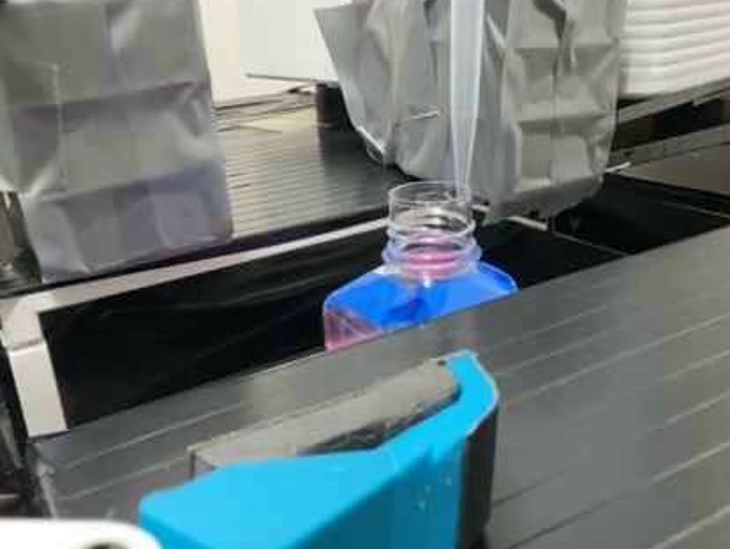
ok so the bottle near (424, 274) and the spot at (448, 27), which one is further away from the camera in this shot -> The spot at (448, 27).
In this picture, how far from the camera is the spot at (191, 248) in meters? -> Approx. 0.347 metres.
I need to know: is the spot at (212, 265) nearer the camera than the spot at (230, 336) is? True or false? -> True.
